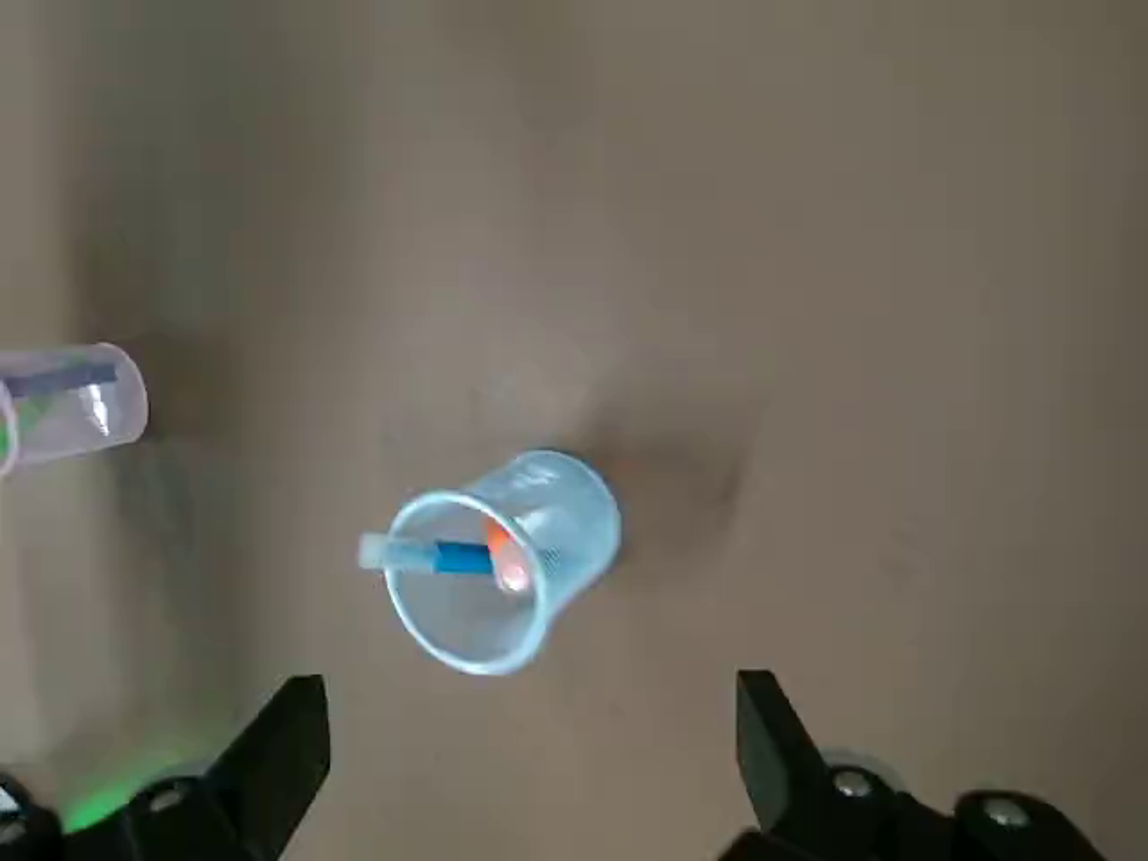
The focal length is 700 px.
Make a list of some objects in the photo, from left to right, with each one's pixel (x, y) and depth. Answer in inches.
blue marker: [79, 375], 19.4 in
blue marker: [377, 551], 12.1 in
orange object: [512, 573], 12.4 in
light blue cup: [560, 512], 13.3 in

